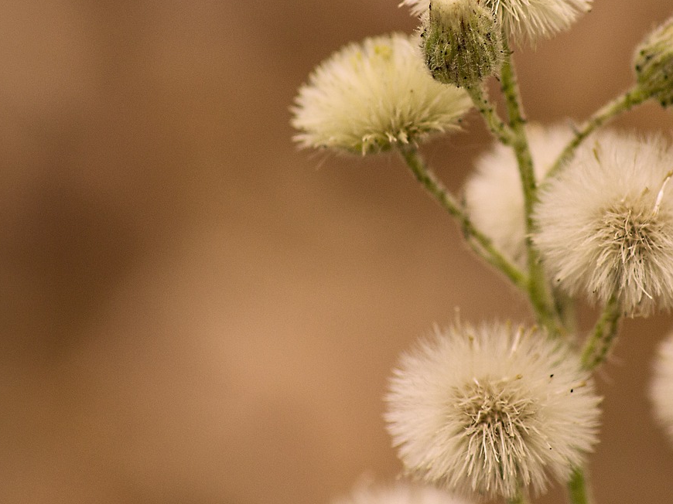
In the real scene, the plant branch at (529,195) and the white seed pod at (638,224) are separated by 9 mm, point to point.
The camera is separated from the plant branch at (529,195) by 89 mm.
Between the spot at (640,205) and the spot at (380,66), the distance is 23 mm.
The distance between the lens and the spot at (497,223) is 100 mm.
